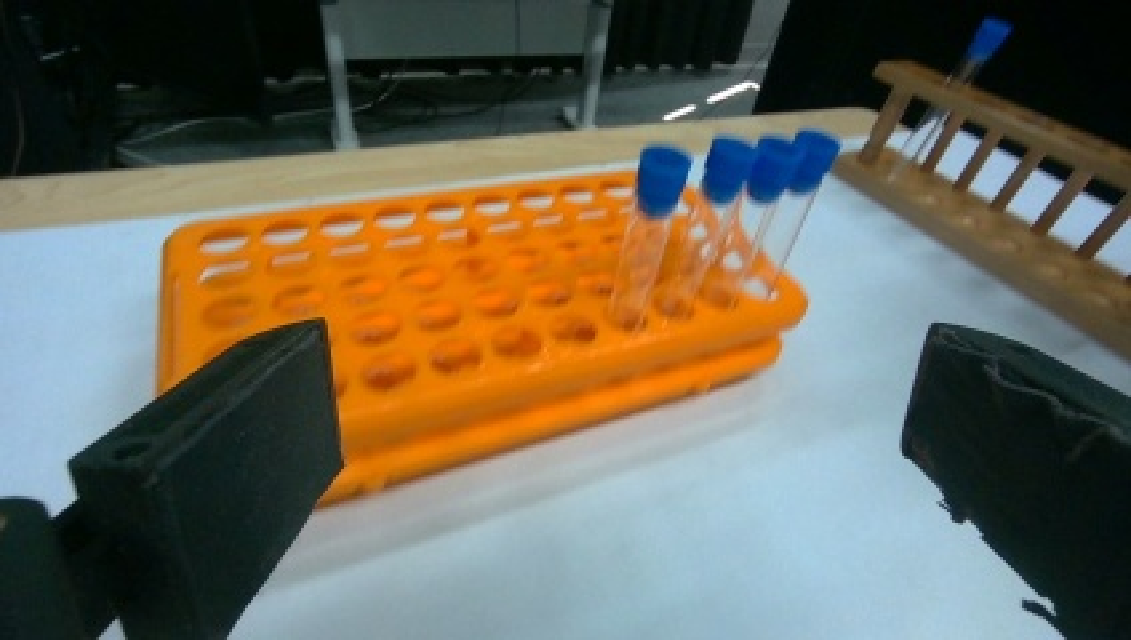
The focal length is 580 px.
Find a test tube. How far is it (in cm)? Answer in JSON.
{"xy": [665, 164], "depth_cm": 17.9}
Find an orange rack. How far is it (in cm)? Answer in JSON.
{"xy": [454, 281], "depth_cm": 22.8}
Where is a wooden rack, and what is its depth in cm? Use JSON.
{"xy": [1049, 270], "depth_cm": 36.3}
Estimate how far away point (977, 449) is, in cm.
7.4
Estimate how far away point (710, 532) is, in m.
0.215
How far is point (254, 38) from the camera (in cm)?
134.1
